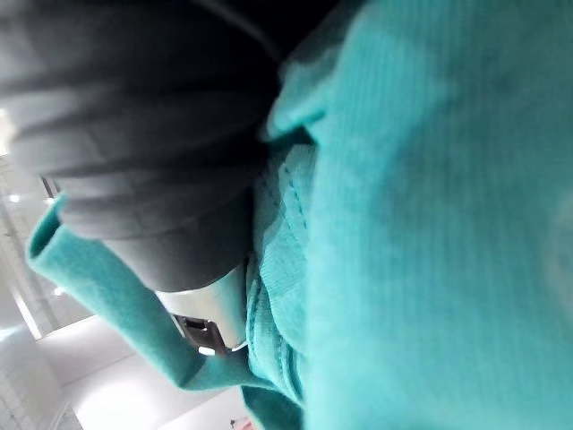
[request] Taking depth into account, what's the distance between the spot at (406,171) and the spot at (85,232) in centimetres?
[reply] The distance is about 7.9 cm.
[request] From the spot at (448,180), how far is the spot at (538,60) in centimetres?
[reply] Around 2.2 cm.
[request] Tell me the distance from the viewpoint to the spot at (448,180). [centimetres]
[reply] Its depth is about 4.4 cm.
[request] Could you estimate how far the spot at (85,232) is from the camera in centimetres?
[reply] 7.3 cm from the camera.
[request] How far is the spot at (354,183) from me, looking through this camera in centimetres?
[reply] The spot at (354,183) sits about 4.9 cm away.
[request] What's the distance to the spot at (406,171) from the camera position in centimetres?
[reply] 4.5 cm from the camera.
